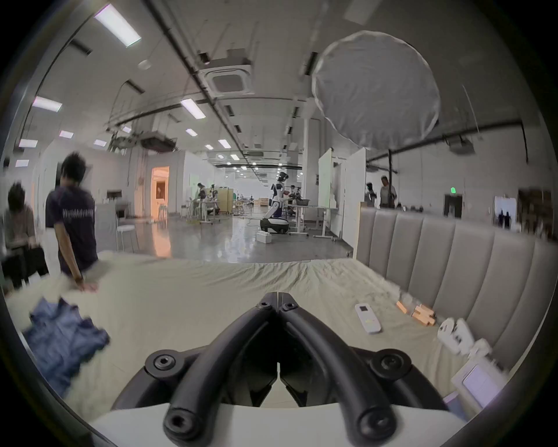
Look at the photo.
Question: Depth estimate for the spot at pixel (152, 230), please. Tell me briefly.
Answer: Looks like 3.89 m.

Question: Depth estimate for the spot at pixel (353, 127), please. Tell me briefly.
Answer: Looks like 0.94 m.

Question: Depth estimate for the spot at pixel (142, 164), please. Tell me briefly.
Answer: Looks like 5.46 m.

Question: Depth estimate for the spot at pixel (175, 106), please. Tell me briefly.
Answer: Looks like 3.49 m.

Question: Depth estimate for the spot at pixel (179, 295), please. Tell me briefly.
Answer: Looks like 0.55 m.

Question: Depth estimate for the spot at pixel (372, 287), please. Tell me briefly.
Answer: Looks like 0.63 m.

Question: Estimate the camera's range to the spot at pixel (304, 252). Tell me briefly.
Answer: Approximately 2.73 m.

